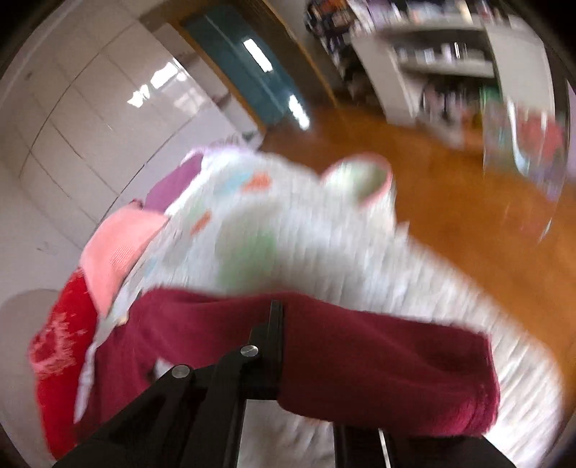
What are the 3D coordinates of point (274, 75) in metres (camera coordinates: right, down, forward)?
(-0.130, -2.373, 2.365)

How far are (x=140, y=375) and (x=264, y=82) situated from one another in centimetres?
324.4

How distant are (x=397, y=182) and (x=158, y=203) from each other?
117.6cm

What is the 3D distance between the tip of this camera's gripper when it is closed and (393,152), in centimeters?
136.6

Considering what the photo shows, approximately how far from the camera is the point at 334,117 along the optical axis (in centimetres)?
185.3

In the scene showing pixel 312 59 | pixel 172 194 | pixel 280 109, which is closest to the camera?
pixel 172 194

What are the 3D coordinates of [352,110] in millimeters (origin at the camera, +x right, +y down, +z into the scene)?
(660, -1306, 1742)

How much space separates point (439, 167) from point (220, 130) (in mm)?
1816

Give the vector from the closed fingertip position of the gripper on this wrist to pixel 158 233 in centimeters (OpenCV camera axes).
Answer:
(-39.5, -8.0, 48.3)

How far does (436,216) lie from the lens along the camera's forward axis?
31.03 inches

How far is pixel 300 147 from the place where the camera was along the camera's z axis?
180.4 centimetres

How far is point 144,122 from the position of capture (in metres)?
1.459

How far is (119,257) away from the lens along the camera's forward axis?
0.551 meters

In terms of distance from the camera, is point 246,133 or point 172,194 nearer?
point 172,194

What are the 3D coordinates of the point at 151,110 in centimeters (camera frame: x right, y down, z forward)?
(-118.7, -122.4, 142.8)

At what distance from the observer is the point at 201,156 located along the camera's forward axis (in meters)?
0.948

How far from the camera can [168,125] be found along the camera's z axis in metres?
1.581

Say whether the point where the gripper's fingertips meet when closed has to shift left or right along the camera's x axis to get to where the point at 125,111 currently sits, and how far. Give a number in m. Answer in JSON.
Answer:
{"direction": "left", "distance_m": 1.428}

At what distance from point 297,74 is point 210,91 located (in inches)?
42.00

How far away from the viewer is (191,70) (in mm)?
1722

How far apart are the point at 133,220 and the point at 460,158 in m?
1.538

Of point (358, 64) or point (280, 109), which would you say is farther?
point (280, 109)

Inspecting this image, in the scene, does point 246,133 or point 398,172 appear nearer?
point 398,172

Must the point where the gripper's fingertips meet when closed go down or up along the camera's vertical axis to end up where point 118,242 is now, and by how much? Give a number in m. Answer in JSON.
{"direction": "up", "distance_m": 0.051}

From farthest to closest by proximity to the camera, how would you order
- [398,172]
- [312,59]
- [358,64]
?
[312,59], [358,64], [398,172]

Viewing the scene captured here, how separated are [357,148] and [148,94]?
1.848 metres

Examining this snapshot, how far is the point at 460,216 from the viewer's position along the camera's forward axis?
2.350 ft
